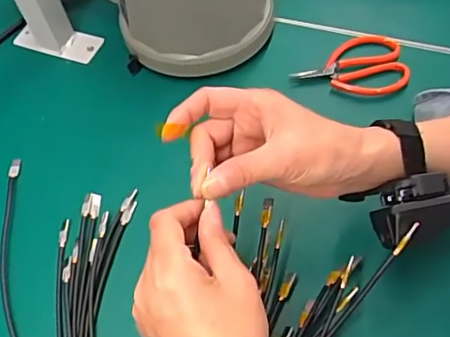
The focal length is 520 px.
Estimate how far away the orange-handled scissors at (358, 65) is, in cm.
52.4
